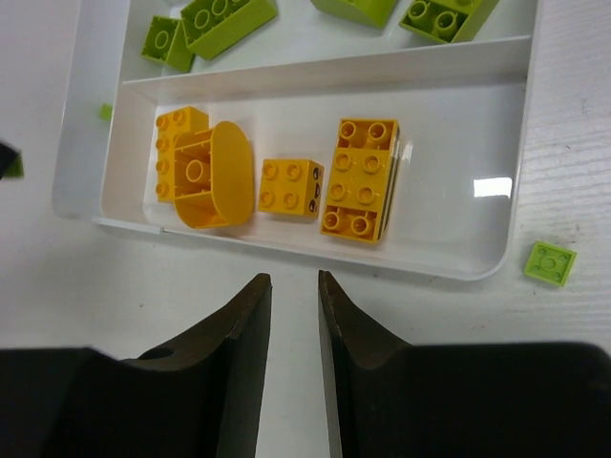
Vertical direction of the smooth white tray at (456, 95) from the studded yellow-orange brick at (291, 181) in the frame: up
In the frame, the studded yellow-orange brick at (291, 181) relative to the smooth white tray at (456, 95) is on the left.
Relative to the gripper, the glossy lime green brick at (446, 21) is on the right.
For the glossy lime green brick at (446, 21) versus the studded yellow-orange brick at (291, 181) in the camera frame, the vertical direction is up.
